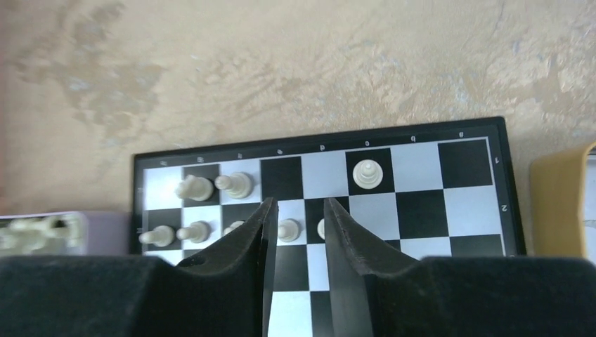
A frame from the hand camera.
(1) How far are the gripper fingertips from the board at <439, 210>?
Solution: The board at <439, 210> sits 4.2 inches from the gripper's fingertips.
